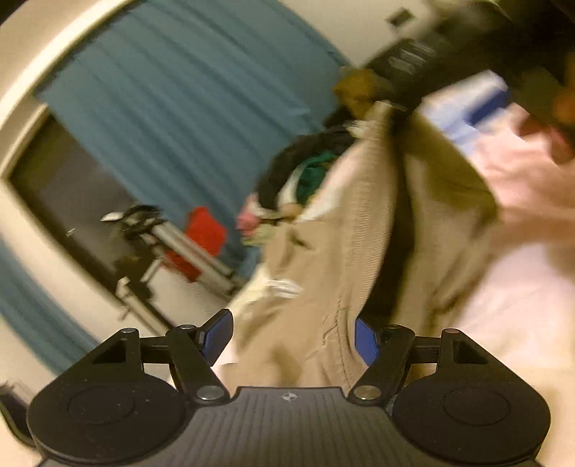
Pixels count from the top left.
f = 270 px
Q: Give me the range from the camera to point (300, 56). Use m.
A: about 1.52 meters
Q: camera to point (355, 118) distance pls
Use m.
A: about 1.59 meters
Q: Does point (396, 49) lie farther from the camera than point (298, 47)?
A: no
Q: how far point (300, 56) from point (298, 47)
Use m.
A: about 0.09 meters
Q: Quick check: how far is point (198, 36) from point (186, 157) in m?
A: about 0.89 meters
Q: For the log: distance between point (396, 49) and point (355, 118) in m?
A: about 0.57 meters
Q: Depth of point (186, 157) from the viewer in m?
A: about 1.41 meters
